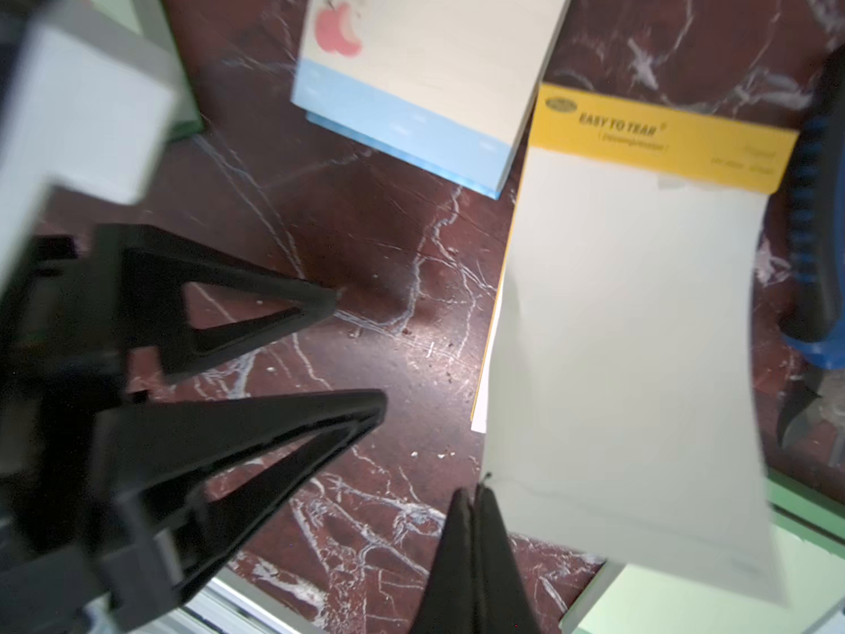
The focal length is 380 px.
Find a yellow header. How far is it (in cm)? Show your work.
Position in the image: (733, 153)
Endpoints: (534, 115), (786, 163)
Apparent size = sqrt((786 - 534)^2 + (163 - 115)^2) = 257 px
Real size: about 9.2 cm
Depth = focal length * real size / apparent size = 380 * 9.2 / 257 = 13.6 cm
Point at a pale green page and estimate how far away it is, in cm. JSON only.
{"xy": [650, 602], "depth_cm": 19.9}
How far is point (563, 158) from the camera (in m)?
0.150
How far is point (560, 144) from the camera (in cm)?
14.5
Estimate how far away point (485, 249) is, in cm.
17.5
